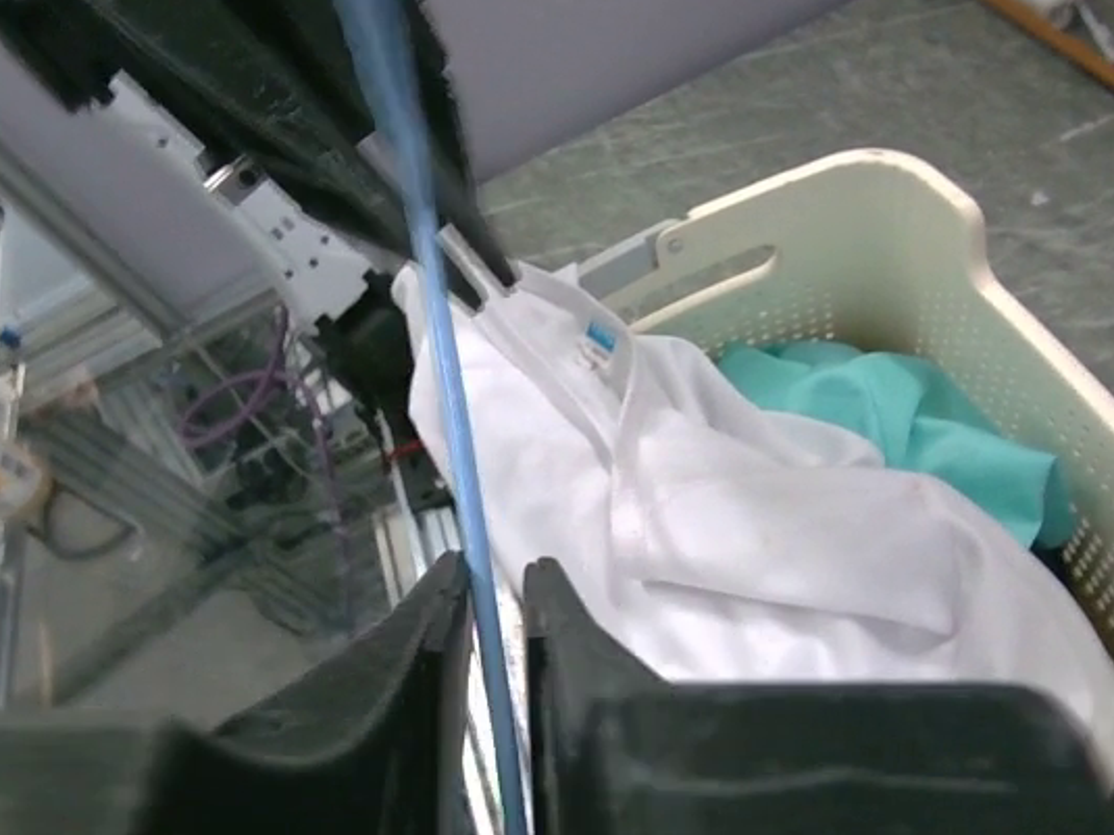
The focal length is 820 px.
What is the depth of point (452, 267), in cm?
18.4
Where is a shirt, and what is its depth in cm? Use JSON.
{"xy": [769, 515], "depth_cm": 35.0}
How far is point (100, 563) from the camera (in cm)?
86.7
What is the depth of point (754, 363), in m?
0.51
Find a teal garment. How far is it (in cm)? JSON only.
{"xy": [894, 421], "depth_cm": 43.3}
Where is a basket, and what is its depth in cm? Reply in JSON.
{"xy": [935, 244], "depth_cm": 43.1}
